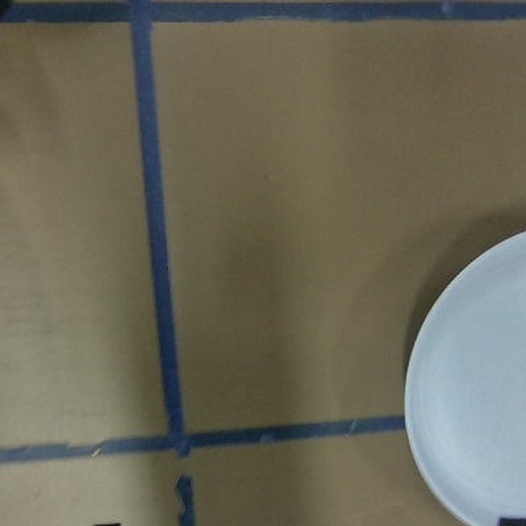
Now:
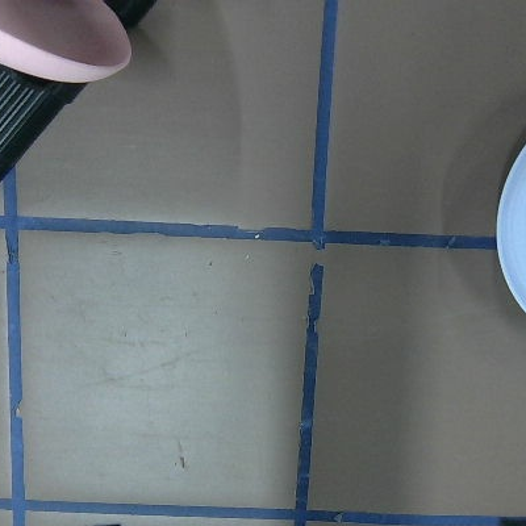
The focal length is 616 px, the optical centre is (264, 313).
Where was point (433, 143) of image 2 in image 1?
[313, 310]
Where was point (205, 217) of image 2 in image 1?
[22, 438]
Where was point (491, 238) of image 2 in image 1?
[399, 417]
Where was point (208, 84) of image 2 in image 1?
out of view
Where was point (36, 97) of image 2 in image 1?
out of view
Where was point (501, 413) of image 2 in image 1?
out of view
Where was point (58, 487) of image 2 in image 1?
out of view
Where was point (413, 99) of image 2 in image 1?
[280, 258]
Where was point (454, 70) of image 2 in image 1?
[328, 217]
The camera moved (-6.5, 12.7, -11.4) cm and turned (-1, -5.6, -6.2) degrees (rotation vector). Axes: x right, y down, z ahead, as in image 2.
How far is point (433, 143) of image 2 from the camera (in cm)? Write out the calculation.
Same point in image 1: (313, 310)
Lens distortion: small
With the camera's turn undone = (313, 310) rotated by (1, 5.6, 6.2) degrees = (375, 308)
Disparity in y = 308 - 143 = 165 px
Pixels from centre = 308 - 313 = -5 px
Depth = (focal length * move down - pixels from centre * move ahead) / disparity = (616 * 12.7 - (-5) * (-11.4)) / 165 = (7823.2 - 57) / 165 = 7766.2 / 165 = 47.1 cm
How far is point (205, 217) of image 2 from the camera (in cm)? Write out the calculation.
Same point in image 1: (22, 438)
Lens distortion: small
With the camera's turn undone = (22, 438) rotated by (1, 5.6, 6.2) degrees = (79, 400)
Disparity in y = 400 - 217 = 183 px
Pixels from centre = 400 - 313 = 87 px
Depth = (focal length * move down - pixels from centre * move ahead) / disparity = (616 * 12.7 - 87 * (-11.4)) / 183 = (7823.2 - (-991.8)) / 183 = 8815 / 183 = 48.2 cm
